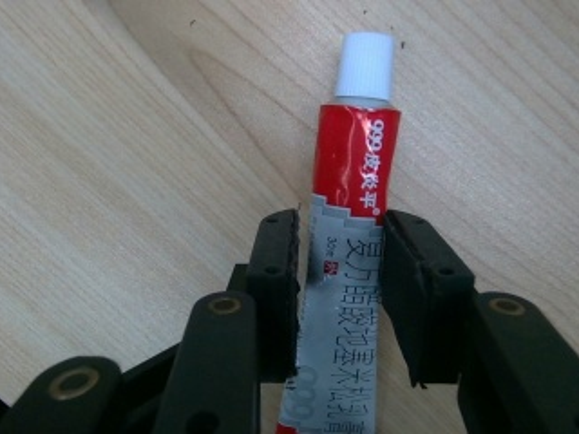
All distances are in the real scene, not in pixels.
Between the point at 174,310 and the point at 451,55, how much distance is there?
11.4cm

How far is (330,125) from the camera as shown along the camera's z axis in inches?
3.40

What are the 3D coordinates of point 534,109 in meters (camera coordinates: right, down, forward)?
(0.070, -0.031, 0.109)

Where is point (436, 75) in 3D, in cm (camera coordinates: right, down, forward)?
(4.2, -4.1, 11.0)

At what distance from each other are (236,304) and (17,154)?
99 mm

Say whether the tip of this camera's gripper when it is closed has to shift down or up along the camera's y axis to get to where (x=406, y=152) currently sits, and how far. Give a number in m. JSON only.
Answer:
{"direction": "up", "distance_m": 0.025}

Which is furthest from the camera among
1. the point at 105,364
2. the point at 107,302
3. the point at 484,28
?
the point at 107,302

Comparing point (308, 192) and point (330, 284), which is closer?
point (330, 284)

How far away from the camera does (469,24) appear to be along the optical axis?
0.352 ft

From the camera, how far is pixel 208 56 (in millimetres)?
115

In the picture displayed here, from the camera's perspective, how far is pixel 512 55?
4.22 inches

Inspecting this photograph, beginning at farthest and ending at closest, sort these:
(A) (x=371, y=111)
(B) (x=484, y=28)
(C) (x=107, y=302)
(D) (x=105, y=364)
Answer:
(C) (x=107, y=302)
(B) (x=484, y=28)
(A) (x=371, y=111)
(D) (x=105, y=364)

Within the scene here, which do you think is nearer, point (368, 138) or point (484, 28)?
point (368, 138)

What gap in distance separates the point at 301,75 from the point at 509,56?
5.9 centimetres

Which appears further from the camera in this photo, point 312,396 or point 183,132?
point 183,132

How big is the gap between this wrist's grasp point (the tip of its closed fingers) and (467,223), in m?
0.04

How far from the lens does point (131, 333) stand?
0.13 meters

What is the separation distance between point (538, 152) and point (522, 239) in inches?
1.02

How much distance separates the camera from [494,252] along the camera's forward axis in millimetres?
116

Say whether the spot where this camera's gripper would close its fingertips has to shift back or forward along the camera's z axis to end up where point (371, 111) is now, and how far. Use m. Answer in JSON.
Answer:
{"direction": "back", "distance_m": 0.029}

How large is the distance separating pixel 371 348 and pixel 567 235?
71 mm

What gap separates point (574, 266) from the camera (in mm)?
114

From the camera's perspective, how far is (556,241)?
113 millimetres

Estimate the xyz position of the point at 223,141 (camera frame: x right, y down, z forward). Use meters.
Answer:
(-0.020, -0.022, 0.119)

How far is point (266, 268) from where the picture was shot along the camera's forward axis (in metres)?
0.07

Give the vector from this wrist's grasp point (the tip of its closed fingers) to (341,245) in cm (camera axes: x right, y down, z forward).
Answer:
(-0.2, 0.0, -2.2)
